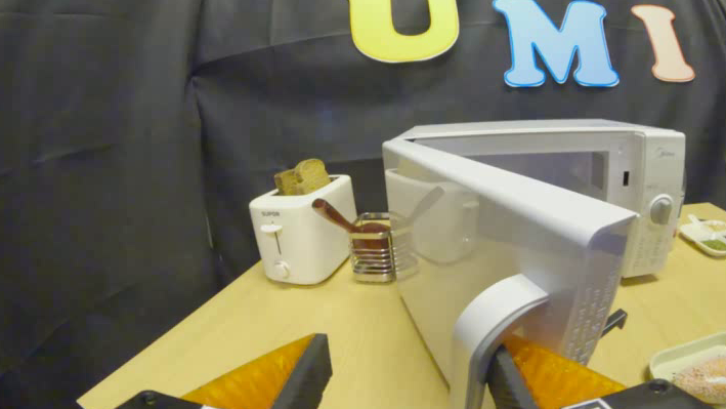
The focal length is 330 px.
[request] What's the distance from my viewpoint to pixel (423, 44) in m?
[reply] Around 0.781m
[request] Quick one: pixel (254, 297) nearer the lens than pixel (123, 259)? (Y/N)
[reply] Y
[request] How much farther from the camera is pixel (489, 290) than pixel (609, 247) in m?
[reply] Around 0.039m
[request] Report the point-to-point distance between pixel (423, 44) and pixel (609, 247). [m]
[reply] Around 0.857m
[request] Work out how far pixel (489, 290) is from pixel (244, 260). [m]
[reply] Around 1.013m
[request] From this vantage point, how far off is pixel (244, 260) in m?
[reply] Around 1.025m
